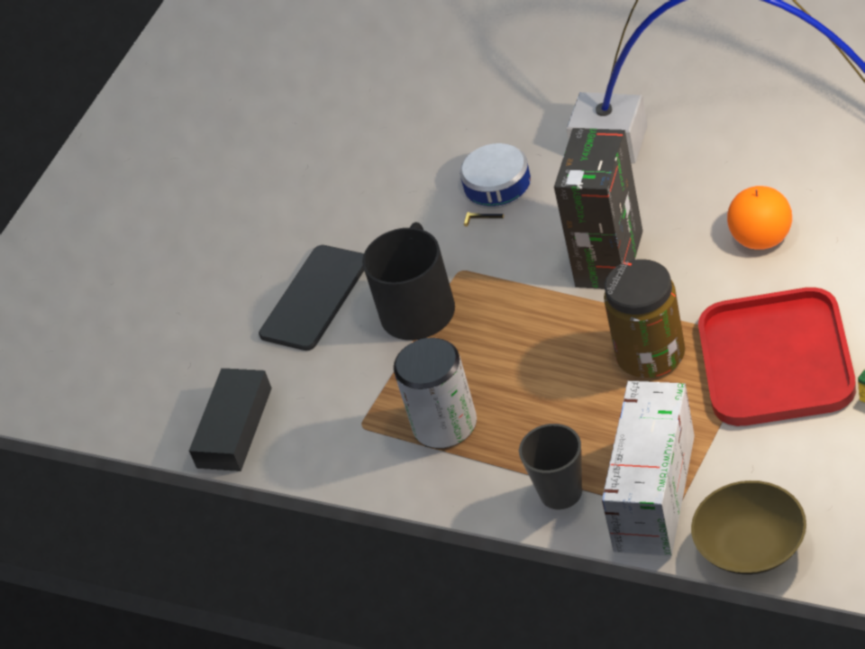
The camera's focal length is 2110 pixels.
Query: Assess if point (363, 104) is at a larger distance from the camera than the tray at (776, 356).
Result: yes
Query: the depth at the box at (597, 205)? Round it.
Result: ~2.4 metres
Query: How far is the cup at (553, 464) from where the picture was taken? Round it.
Result: ~2.3 metres
Query: Based on this photo, what's the distance between the tray at (776, 356) and the cup at (553, 464)? Round it.
Result: ~0.3 metres
Query: Which is nearest the camera out of point (225, 445) and point (41, 58)?
Result: point (225, 445)
Query: Estimate how far point (726, 127) lies from point (363, 104) in the physical scene. Round it.
Result: ~0.5 metres
